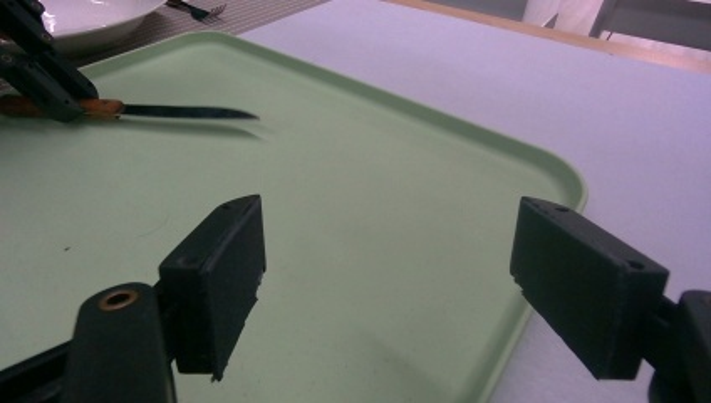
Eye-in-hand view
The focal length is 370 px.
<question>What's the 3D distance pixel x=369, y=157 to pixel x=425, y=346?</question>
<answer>4.9 in or so.</answer>
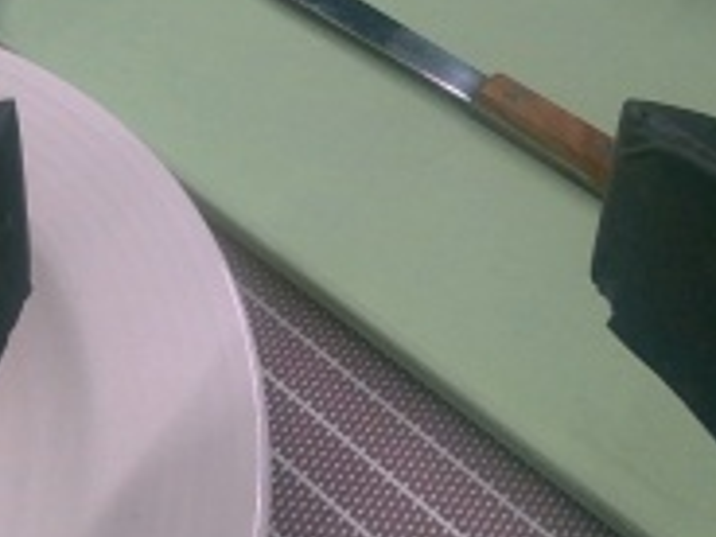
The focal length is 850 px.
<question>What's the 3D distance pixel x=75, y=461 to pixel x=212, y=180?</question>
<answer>3.5 in or so.</answer>
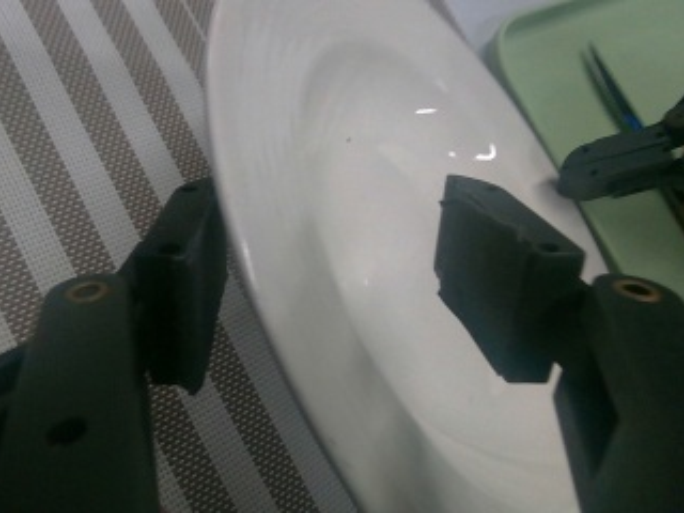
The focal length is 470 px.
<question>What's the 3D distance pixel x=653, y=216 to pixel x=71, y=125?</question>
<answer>11.5 in or so.</answer>
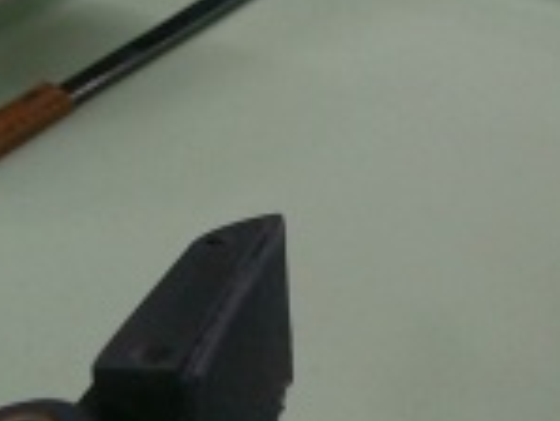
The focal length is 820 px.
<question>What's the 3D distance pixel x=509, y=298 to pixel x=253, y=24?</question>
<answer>6.8 in or so.</answer>
